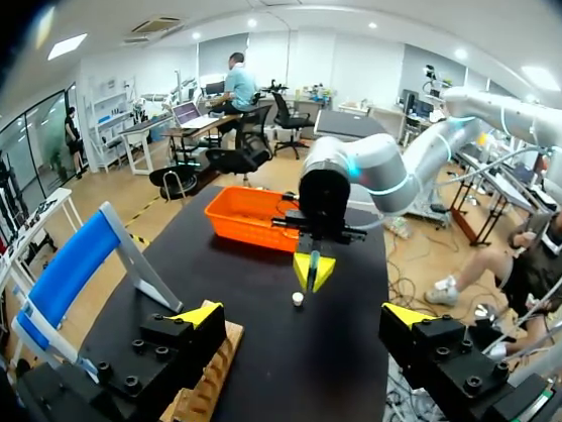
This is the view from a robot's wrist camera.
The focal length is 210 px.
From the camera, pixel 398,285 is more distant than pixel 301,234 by 1.0 metres.
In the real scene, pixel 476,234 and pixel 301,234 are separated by 2.7 metres, point to point.
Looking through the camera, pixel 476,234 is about 1.8 metres away.
